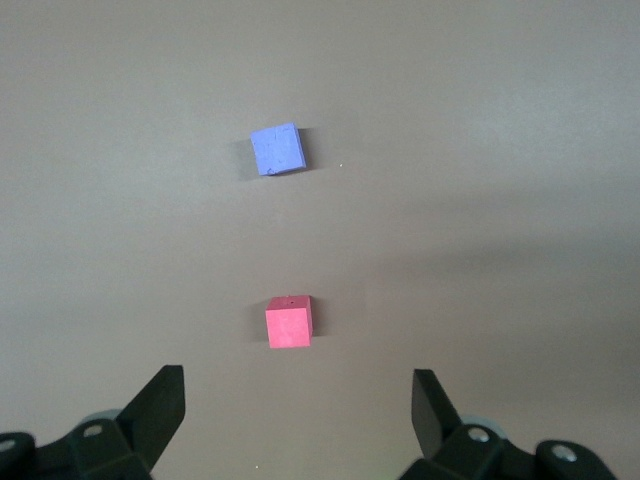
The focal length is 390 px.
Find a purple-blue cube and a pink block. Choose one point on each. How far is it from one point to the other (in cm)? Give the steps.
Purple-blue cube: pixel (276, 144), depth ≈ 51.8 cm
Pink block: pixel (290, 327), depth ≈ 56.1 cm
Difference in the image plane ≈ 25.4 cm
Depth difference = 56.1 − 51.8 = 4.3 cm
Distance = √(difference in the image plane² + depth difference²) = √(25.4² + 4.3²) = 25.8 cm
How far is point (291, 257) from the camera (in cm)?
60.1
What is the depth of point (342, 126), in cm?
56.6
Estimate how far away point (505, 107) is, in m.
0.55
